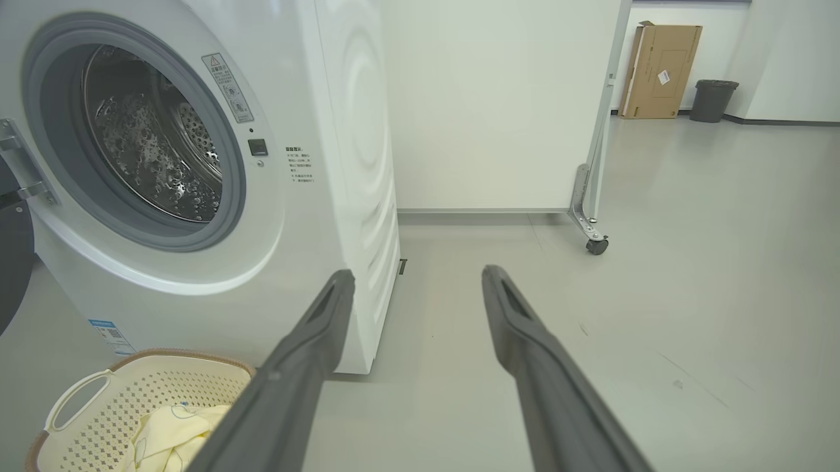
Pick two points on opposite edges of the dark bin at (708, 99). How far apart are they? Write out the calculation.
True span ≈ 24.3 cm
Opposite edges: (695, 97), (727, 103)
Span in the image = √((727 − 695)² + (103 − 97)²) = 33 px
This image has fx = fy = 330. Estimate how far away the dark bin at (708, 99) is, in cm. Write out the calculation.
Distance = focal length × true span / span in the image = 330 × 24.3 / 33 = 243.0 cm
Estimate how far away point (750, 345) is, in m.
0.661
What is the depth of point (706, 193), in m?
1.330
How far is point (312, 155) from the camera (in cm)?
40.2
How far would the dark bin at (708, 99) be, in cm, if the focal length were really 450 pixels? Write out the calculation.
Distance = focal length × true span / span in the image = 450 × 24.3 / 33 = 331.4 cm
